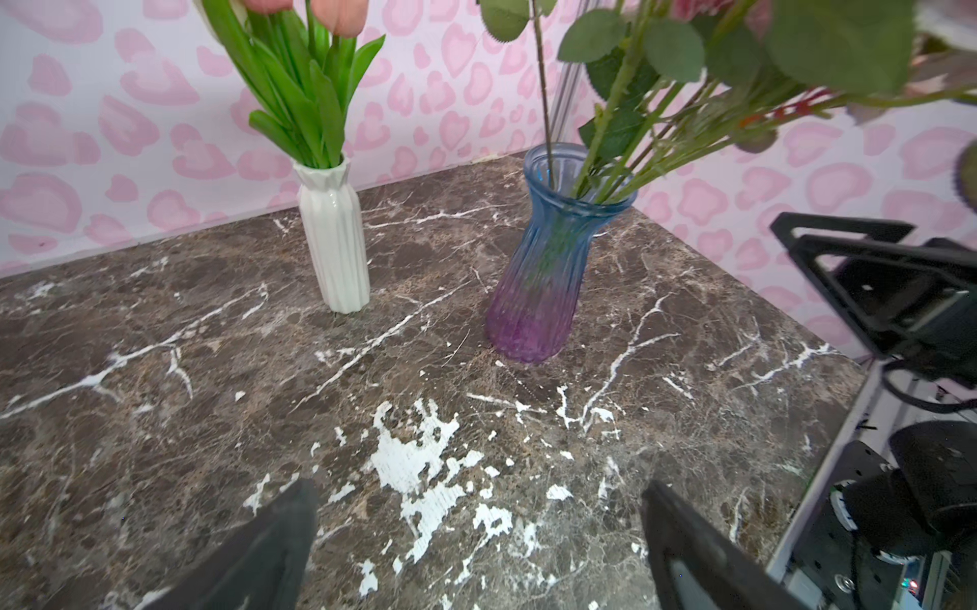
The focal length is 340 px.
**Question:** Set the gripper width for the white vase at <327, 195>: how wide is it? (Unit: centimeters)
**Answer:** 5.7

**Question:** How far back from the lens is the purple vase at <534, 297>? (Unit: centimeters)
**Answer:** 35.8

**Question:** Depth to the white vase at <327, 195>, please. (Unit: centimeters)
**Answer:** 33.0

